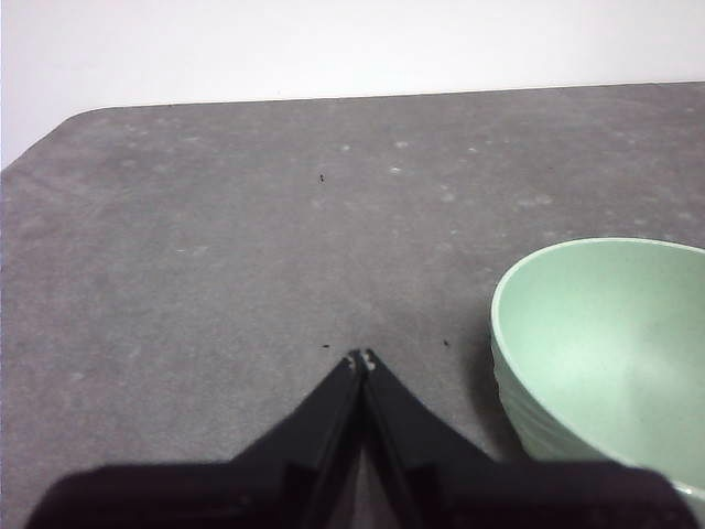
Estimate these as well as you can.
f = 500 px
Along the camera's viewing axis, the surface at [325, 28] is 27.9 inches out.
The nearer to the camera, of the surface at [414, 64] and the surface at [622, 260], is the surface at [622, 260].
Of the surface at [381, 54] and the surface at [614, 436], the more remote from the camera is the surface at [381, 54].
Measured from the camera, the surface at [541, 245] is 15.6 inches away.
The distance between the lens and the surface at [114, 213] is 18.0 inches.
